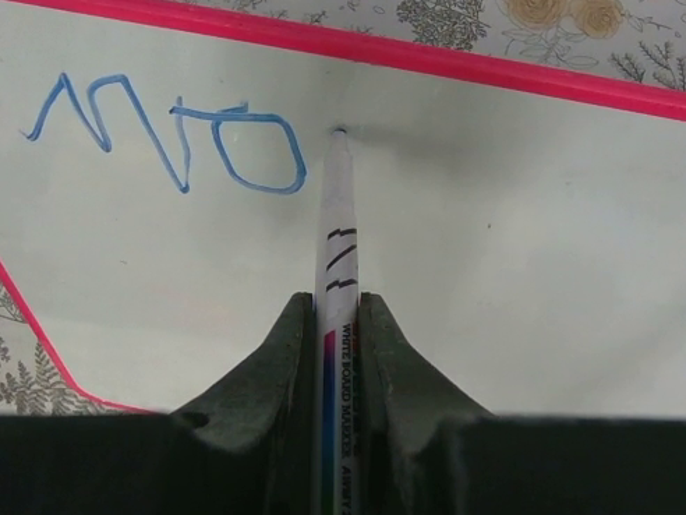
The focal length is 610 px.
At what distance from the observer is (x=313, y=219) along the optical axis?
209mm

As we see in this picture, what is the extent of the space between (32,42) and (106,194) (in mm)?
62

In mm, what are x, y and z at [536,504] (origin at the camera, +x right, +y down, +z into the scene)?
(10, 13, 32)

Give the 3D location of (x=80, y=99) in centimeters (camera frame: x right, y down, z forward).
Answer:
(-8.1, -4.9, 18.2)

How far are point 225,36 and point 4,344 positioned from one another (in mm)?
351

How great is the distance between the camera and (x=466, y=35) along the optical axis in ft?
1.27

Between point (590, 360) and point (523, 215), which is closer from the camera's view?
point (523, 215)

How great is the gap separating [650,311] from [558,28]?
23.7 cm

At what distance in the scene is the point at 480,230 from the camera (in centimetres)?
20.1

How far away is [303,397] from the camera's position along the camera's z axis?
0.313ft

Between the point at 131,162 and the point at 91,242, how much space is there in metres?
0.06

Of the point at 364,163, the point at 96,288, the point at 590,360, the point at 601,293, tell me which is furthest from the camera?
the point at 96,288

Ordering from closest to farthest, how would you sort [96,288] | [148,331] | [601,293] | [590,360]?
[601,293], [590,360], [96,288], [148,331]

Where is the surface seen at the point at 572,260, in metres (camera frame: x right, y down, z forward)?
(0.077, 0.001, 0.204)

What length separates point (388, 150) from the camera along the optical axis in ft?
0.59

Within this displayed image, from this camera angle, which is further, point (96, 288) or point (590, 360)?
point (96, 288)

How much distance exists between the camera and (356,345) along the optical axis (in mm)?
118

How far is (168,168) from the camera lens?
19.9cm

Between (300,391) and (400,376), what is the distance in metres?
0.02

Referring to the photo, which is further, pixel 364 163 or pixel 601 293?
pixel 601 293

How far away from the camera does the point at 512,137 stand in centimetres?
16.9

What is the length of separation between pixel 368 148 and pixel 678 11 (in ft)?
1.03

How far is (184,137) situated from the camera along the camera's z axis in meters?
0.19
